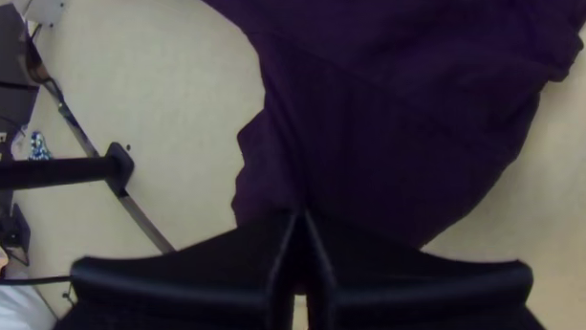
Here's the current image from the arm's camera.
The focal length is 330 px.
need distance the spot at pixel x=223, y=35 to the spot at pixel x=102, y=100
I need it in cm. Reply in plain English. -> Around 19.1 cm, point to point.
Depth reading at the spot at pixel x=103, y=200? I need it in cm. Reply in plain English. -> Roughly 37.2 cm.
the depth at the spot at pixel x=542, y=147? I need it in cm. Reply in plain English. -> 21.7 cm, roughly.
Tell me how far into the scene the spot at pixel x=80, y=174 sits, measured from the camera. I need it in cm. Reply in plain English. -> That's 29.8 cm.
